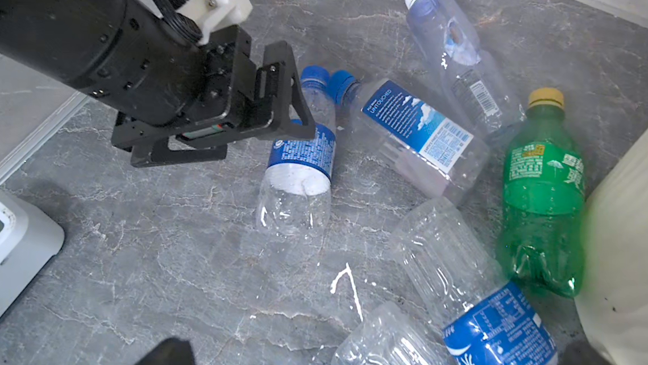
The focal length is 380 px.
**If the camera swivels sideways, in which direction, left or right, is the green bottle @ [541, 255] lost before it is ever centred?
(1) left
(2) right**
1

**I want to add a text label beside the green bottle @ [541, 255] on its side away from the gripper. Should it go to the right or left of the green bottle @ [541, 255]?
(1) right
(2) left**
1

